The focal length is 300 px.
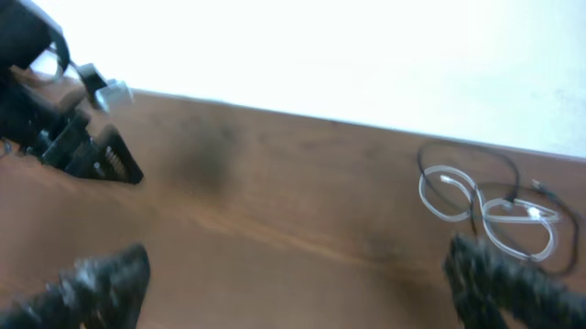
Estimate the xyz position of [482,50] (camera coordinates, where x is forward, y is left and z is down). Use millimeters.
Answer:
(522, -342, -200)

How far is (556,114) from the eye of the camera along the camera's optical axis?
0.562 meters

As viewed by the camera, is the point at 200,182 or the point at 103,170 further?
the point at 200,182

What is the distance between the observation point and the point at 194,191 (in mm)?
582

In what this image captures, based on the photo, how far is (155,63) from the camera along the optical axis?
759 millimetres

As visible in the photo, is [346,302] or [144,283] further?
[346,302]

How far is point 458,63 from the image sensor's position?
54.9cm

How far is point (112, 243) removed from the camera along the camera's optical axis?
1.673ft

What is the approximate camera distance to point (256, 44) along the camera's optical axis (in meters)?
0.639

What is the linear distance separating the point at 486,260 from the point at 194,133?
2.246 ft

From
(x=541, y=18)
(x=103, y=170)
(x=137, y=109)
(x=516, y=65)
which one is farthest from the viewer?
(x=137, y=109)

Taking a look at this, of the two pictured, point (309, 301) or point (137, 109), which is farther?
point (137, 109)

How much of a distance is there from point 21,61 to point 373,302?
51.5 centimetres

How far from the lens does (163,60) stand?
746mm

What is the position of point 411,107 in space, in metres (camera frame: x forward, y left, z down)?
(0.640, -0.262, -0.120)

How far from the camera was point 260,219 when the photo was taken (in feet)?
1.753

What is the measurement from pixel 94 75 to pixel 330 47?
1.377ft

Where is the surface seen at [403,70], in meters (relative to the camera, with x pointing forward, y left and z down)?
(0.589, -0.225, -0.184)

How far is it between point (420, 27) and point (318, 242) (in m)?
0.420

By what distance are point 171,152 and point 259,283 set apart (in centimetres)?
36.2

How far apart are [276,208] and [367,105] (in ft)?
1.031

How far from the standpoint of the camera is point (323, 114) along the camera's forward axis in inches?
28.36

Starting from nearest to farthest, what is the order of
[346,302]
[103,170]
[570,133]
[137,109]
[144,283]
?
1. [144,283]
2. [103,170]
3. [346,302]
4. [570,133]
5. [137,109]
